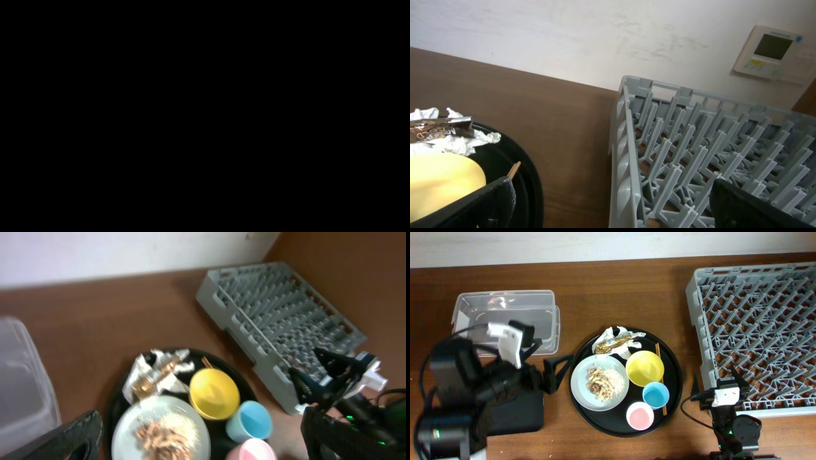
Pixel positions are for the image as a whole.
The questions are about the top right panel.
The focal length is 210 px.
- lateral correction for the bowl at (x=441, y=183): 8 in to the left
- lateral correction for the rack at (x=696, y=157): 5 in to the right
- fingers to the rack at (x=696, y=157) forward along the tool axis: 6 in
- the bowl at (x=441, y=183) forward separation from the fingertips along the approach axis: 4 in
